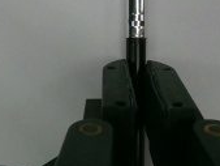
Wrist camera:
In camera coordinates, the point at 16,113 has a depth of 11.0 cm.
The estimated depth of the point at 16,39 from the camera is 10.8 cm.
The point at 17,28 and the point at 71,73 are 2.7 cm apart.
